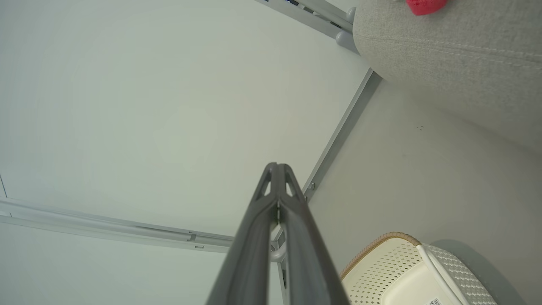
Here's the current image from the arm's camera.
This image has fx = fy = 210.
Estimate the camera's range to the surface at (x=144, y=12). 53 centimeters.
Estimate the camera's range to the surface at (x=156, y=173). 79 centimeters.
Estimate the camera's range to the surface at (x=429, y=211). 45 centimeters.
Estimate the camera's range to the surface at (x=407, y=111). 57 centimeters.
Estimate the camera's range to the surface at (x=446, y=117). 47 centimeters.
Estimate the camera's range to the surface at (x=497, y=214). 34 centimeters.
